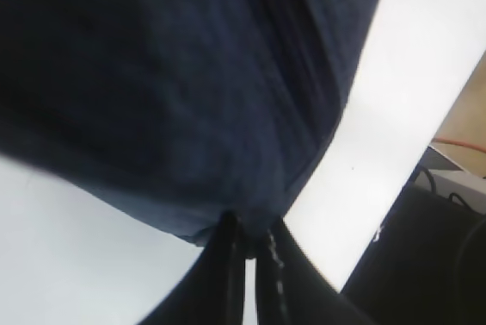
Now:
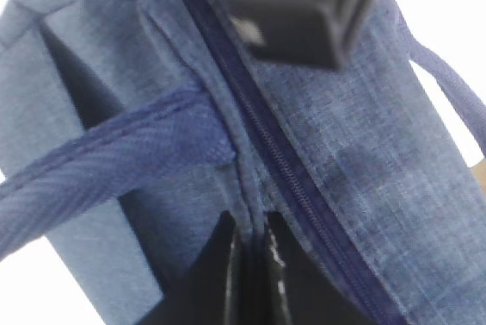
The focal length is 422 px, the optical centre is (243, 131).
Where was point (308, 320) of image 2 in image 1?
on the gripper
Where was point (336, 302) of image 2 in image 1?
on the gripper
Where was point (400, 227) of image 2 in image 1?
out of view
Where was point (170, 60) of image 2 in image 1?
out of view
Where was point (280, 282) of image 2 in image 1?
on the gripper
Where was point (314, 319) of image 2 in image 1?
on the gripper
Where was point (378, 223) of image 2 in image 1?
out of view
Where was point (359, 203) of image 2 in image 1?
out of view
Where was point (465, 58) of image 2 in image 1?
out of view
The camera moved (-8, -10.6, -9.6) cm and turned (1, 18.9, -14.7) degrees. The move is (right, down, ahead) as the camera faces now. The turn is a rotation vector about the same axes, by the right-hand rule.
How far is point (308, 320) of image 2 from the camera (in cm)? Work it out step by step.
Match in image 1: it moves with the camera, so can't triangulate
Depth by eye ≈ 6.9 cm
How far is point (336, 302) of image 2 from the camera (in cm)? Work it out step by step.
Match in image 1: it moves with the camera, so can't triangulate
Depth by eye ≈ 7.5 cm
